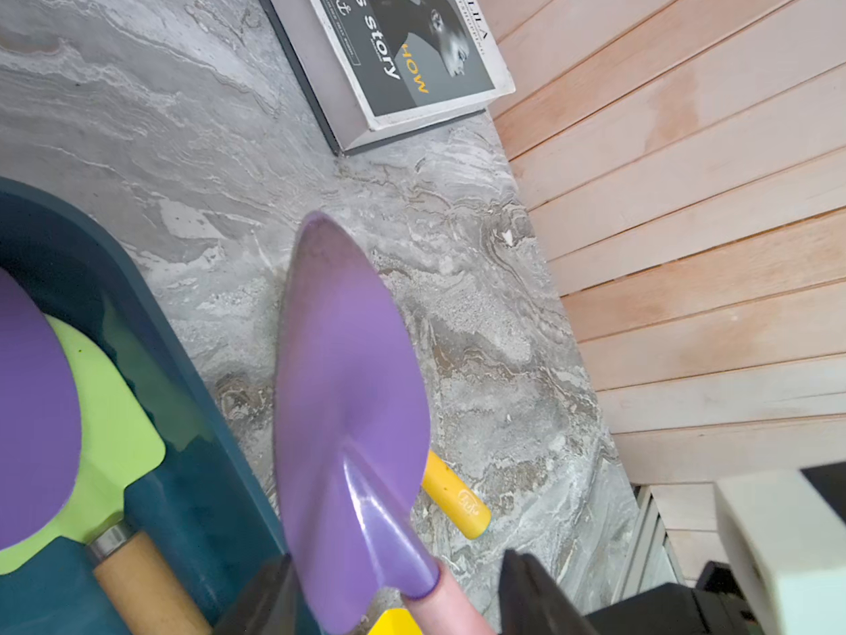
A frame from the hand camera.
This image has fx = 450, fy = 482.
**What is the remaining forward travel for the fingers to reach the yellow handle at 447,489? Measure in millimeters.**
Roughly 169 millimetres

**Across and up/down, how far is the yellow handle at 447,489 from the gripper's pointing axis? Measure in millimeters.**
Right by 35 millimetres, down by 157 millimetres

